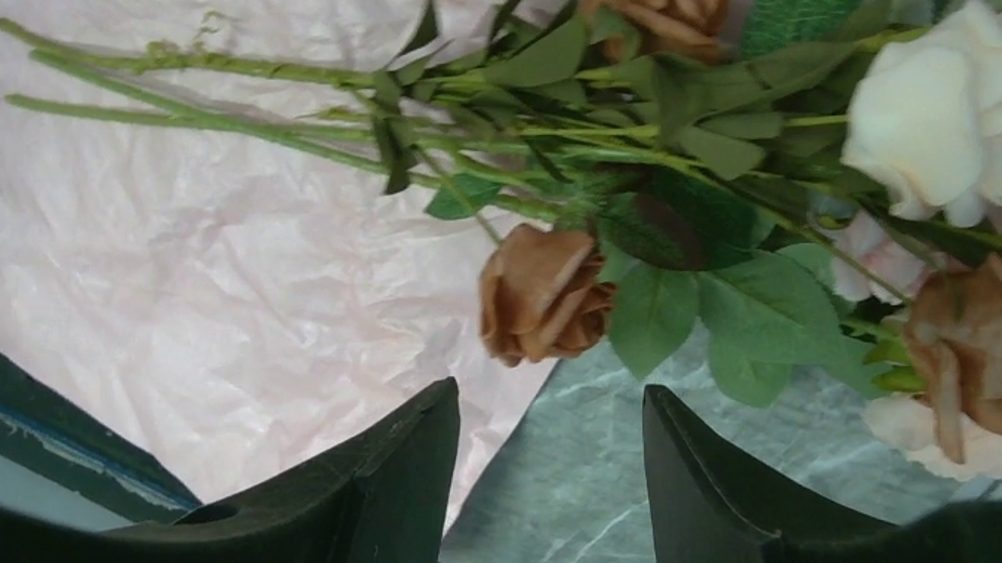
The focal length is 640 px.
How far away from the viewer does the pink rose seen at [862, 239] sit?
A. 0.090m
B. 0.354m
C. 0.178m
=> C. 0.178m
So how far is the cream rose seen at [967, 88] from the bloom seen at [543, 294]?
A. 0.107m
B. 0.218m
=> A. 0.107m
Give your best guess for how wide the bloom seen at [543, 294] is.
A. 0.039m
B. 0.072m
=> A. 0.039m
Please tell me the depth of the cream rose seen at [967, 88] as seen from the camera.
A. 0.063m
B. 0.032m
C. 0.016m
D. 0.125m
=> D. 0.125m
